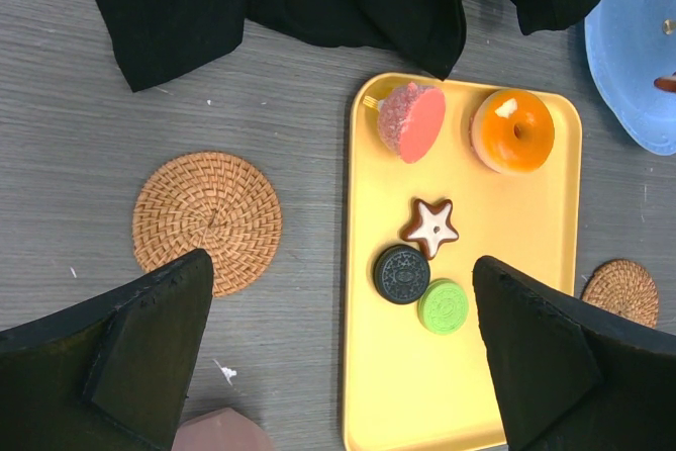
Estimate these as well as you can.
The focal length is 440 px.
Q: From the camera's view, which side of the gripper is the star cookie not on, right or left?
A: Left.
Q: Taking x to grow rightward, would the offset dx = x_centre - x_object for the black cloth located at (176, 8) be positive or negative?
A: Positive.
Q: Which way should a virtual pan shift the view, left or right, so that the black cloth located at (176, 8) drifts toward the edge?
A: Right.
